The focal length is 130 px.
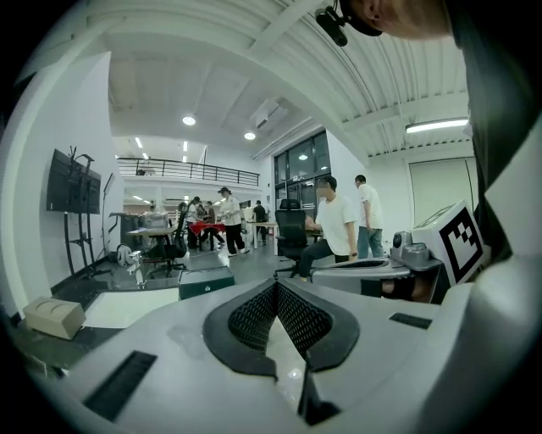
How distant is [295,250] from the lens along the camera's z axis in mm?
1607

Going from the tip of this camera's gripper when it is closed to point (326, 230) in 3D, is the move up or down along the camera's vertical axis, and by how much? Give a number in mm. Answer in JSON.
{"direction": "down", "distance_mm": 90}

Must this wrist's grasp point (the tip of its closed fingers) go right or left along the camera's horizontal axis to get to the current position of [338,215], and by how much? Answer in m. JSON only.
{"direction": "right", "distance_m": 0.635}

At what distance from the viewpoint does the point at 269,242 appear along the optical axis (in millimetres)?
4356

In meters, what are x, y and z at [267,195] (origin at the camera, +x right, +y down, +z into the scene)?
(-0.404, -1.166, 6.822)

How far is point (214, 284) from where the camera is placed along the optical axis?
494 millimetres

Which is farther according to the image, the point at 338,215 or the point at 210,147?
the point at 210,147

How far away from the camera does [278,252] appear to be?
1.74 meters

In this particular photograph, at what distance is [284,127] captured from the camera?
5112 mm

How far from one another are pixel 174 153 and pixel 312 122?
7093 millimetres

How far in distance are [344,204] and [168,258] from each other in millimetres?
2475

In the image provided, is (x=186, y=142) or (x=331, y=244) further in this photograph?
(x=186, y=142)

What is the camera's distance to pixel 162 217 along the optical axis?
2.18m

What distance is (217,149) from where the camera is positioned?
6.14m

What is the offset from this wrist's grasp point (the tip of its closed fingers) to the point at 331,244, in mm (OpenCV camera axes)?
(601, 242, 1185)

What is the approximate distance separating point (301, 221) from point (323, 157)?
393.7cm

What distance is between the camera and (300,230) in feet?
6.48

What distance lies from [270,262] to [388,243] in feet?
10.20

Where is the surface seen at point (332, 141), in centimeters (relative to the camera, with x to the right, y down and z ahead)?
(200.3, -261.3, 387.1)

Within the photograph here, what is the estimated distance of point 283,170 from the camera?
6393mm

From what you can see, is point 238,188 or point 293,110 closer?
point 293,110

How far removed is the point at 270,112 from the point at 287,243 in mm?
5212

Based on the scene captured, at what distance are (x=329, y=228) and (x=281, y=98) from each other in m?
5.13

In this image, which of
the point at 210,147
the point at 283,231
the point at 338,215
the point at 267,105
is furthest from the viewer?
the point at 210,147

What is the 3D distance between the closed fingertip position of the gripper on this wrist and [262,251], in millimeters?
3340

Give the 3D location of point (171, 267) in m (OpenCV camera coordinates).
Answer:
(-1.643, 0.804, 1.640)

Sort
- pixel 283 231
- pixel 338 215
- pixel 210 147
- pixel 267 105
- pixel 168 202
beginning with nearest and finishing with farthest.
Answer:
pixel 338 215, pixel 283 231, pixel 267 105, pixel 168 202, pixel 210 147
